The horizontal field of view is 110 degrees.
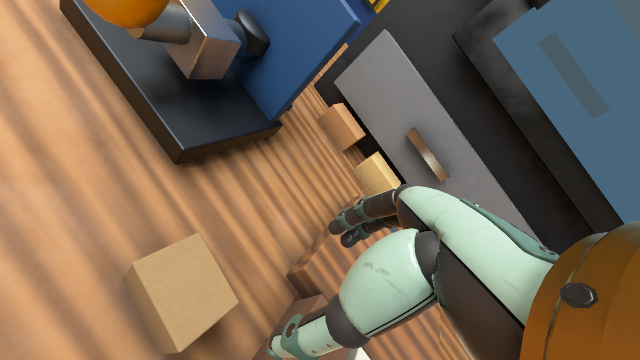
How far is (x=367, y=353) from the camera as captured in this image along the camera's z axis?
265mm

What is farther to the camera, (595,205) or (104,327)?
(595,205)

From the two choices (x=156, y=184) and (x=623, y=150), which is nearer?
(x=156, y=184)

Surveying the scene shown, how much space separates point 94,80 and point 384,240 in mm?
343

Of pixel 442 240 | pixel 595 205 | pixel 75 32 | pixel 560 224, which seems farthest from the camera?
pixel 560 224

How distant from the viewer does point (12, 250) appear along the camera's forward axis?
0.16m

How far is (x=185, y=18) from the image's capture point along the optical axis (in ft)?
0.75

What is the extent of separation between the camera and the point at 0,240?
0.16 m

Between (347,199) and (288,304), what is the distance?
0.25 metres

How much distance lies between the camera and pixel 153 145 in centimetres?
25.8

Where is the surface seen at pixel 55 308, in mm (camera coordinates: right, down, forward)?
(-183, 89, 158)

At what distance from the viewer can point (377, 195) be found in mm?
136

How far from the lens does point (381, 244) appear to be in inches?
3.09

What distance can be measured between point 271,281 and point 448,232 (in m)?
0.25

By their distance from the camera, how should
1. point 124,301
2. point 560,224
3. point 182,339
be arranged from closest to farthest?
point 182,339 → point 124,301 → point 560,224

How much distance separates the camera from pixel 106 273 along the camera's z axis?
183mm

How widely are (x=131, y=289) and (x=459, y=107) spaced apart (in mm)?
603

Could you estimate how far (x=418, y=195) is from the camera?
0.10 metres

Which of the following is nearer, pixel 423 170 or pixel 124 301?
pixel 124 301

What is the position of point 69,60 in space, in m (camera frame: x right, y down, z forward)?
(-0.265, -0.127, 0.242)

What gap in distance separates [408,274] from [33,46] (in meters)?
0.38

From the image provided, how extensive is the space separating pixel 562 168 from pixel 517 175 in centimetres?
8.1

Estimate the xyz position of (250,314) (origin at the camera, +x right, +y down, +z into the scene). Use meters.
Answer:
(-0.073, 0.141, 0.240)
